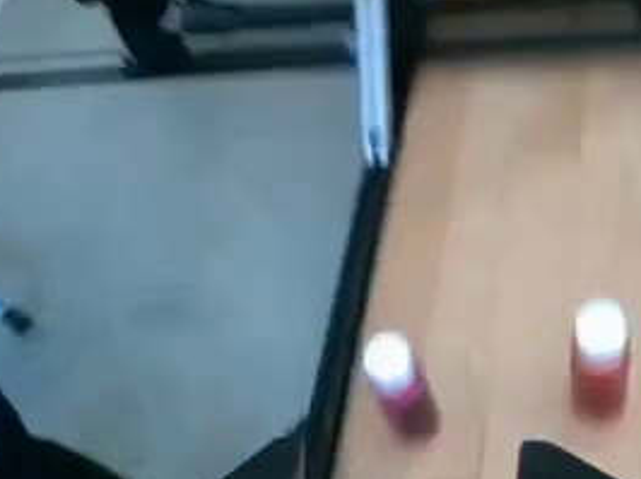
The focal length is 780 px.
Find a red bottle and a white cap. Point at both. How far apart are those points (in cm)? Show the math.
Red bottle: at (393, 374), depth: about 44.3 cm
White cap: at (598, 321), depth: about 42.1 cm
Offset across the image: about 11.3 cm
Depth offset = 44.3 - 42.1 = 2.2 cm
Total distance = sqrt(offset across the image^2 + depth offset^2) = sqrt(11.3^2 + 2.2^2) = 11.5 cm
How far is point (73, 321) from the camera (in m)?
1.756
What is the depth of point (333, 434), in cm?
54.0
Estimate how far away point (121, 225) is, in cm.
185.9
